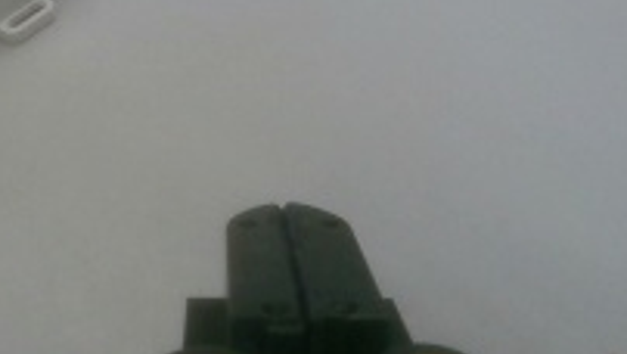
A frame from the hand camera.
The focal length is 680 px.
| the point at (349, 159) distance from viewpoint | 9 inches |
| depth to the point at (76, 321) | 7 inches |
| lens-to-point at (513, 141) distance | 9 inches |
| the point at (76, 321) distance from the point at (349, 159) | 4 inches |
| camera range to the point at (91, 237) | 7 inches |
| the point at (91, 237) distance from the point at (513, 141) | 5 inches |
